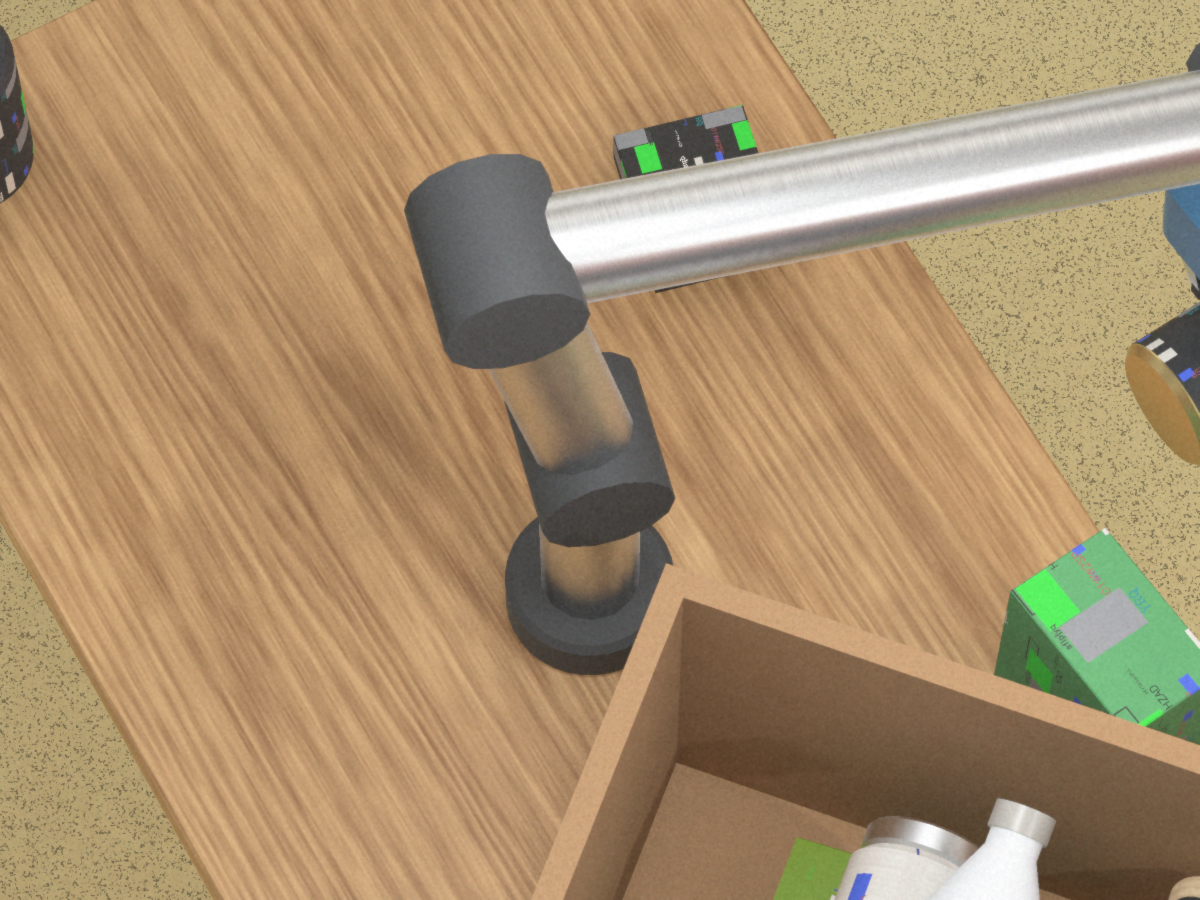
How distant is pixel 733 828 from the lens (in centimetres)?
252.1

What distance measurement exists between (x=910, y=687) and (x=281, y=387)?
46.2 cm

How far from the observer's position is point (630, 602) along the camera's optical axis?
100.02 inches

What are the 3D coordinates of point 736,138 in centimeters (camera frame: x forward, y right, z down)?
(266.7, 7.5, -17.1)

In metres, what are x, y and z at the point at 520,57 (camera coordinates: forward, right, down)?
(2.720, -0.045, -0.220)

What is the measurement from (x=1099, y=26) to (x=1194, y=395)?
3.372ft

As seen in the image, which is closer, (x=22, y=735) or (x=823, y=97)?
(x=22, y=735)

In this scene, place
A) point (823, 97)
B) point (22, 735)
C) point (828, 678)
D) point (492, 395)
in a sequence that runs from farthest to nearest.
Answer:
point (823, 97), point (22, 735), point (492, 395), point (828, 678)

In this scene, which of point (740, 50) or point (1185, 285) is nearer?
point (740, 50)

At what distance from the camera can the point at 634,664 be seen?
2325mm

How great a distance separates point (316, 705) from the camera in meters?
2.553

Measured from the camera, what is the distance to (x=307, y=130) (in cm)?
270.0

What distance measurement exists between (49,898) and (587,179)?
75.5cm

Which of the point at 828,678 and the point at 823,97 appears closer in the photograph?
the point at 828,678

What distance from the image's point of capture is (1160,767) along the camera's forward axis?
231.2 cm

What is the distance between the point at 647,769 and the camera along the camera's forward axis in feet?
7.958

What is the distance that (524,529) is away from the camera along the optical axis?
2562mm

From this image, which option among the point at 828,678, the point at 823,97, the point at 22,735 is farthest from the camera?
the point at 823,97

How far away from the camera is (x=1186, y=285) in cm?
337.7

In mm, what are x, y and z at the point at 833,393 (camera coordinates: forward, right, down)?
(2631, 127, -31)

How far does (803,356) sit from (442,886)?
0.361m

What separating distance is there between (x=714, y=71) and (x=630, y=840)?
489mm

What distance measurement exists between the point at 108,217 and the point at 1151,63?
103.1 cm
